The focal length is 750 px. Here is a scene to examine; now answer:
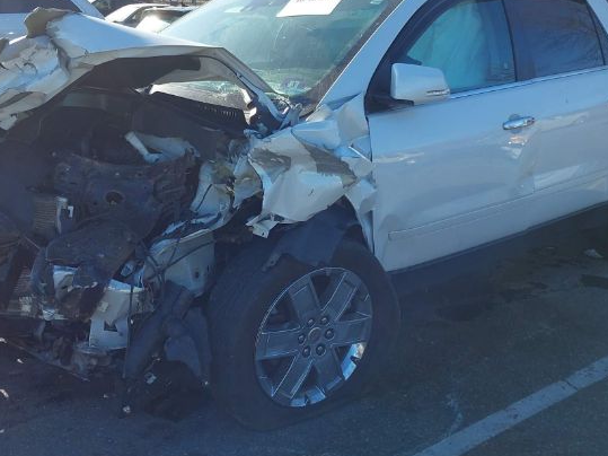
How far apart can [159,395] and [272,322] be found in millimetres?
585

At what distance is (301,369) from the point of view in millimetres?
3329

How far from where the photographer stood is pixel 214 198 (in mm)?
3206

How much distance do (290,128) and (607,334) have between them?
2.43 metres

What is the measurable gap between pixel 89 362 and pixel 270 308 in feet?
2.46

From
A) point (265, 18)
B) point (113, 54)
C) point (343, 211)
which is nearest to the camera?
point (113, 54)

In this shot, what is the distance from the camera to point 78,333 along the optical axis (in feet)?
9.97

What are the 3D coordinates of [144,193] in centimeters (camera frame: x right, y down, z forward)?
(-67, -14, 313)

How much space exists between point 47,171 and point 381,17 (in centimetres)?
173

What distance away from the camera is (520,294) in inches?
194

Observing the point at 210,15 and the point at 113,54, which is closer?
the point at 113,54

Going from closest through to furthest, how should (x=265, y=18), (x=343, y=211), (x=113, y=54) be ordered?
(x=113, y=54)
(x=343, y=211)
(x=265, y=18)

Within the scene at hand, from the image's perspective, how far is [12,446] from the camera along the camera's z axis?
3098mm

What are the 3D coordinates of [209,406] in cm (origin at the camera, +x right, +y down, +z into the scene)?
(-43, 81, 347)

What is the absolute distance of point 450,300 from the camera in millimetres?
4772

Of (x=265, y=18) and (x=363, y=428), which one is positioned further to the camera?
(x=265, y=18)

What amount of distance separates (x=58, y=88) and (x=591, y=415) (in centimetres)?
273

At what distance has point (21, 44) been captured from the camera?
2871mm

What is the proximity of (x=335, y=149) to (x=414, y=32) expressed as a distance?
0.91m

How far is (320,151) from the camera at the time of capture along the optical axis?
3061 mm

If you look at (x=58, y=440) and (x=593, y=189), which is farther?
(x=593, y=189)

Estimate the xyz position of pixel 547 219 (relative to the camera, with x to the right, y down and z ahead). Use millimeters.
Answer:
(1445, -53, 4524)

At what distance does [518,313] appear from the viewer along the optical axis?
4617mm
